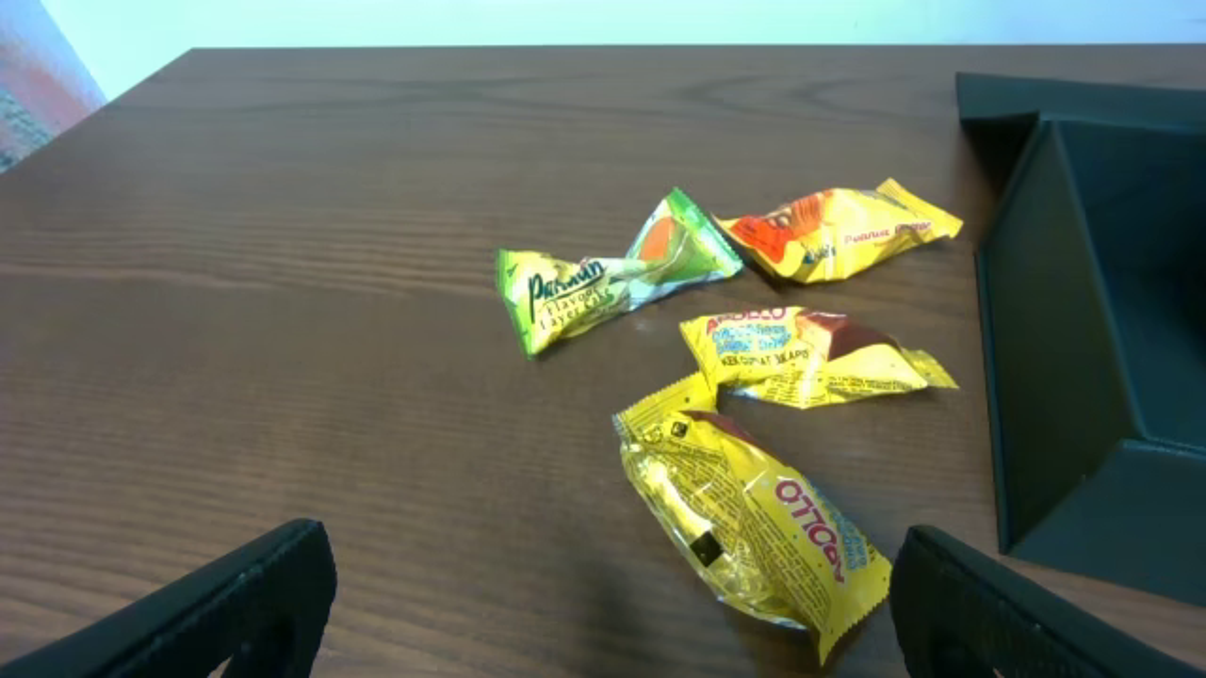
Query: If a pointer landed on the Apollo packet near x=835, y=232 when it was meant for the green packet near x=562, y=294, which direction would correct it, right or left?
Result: left
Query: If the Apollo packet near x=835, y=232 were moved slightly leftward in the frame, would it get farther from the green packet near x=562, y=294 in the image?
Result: no
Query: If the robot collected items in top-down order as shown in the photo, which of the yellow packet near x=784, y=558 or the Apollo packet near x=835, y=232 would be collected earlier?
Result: the Apollo packet
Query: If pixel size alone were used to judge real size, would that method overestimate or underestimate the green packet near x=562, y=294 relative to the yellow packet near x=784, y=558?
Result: underestimate
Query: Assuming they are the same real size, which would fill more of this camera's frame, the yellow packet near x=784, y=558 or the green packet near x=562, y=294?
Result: the yellow packet
